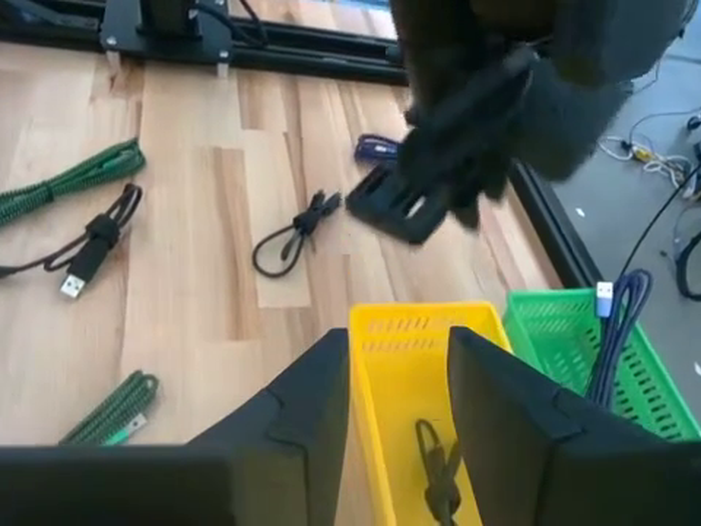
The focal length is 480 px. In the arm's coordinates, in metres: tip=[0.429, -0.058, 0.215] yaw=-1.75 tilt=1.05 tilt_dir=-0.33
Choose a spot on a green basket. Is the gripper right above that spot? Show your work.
Green basket: at (552, 322)
Going straight down, the gripper lands at: (281, 524)
Error right in the image ≈ 0.210 m
Error up in the image ≈ 0.158 m
Image right, in the arm's axes = (cos(yaw), sin(yaw)) = (cos(-1.75), sin(-1.75)) = (-0.178, -0.984)
Image up, in the arm's axes = (-sin(yaw), cos(yaw)) = (0.984, -0.178)
Move = error right × image right + error up × image up = 0.210 × (-0.178, -0.984) + 0.158 × (0.984, -0.178) = (0.118, -0.235) m
New position = tip + move = (0.429, -0.058) + (0.118, -0.235) = (0.547, -0.293) m
Distance to move = √(0.118² + (-0.235)²) = 0.263 m
Lined up (within 0.02 m)? 0.263 ≥ 0.02, so no
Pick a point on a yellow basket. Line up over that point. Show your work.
Yellow basket: at (399, 333)
Going straight down, the gripper lands at: (281, 524)
Error right in the image ≈ 0.069 m
Error up in the image ≈ 0.121 m
Image right, in the arm's axes = (cos(yaw), sin(yaw)) = (cos(-1.75), sin(-1.75)) = (-0.178, -0.984)
Image up, in the arm's axes = (-sin(yaw), cos(yaw)) = (0.984, -0.178)
Move = error right × image right + error up × image up = 0.069 × (-0.178, -0.984) + 0.121 × (0.984, -0.178) = (0.107, -0.089) m
New position = tip + move = (0.429, -0.058) + (0.107, -0.089) = (0.536, -0.147) m
Distance to move = √(0.107² + (-0.089)²) = 0.139 m
Lined up to begin with (within 0.02 m)? 0.139 ≥ 0.02, so no
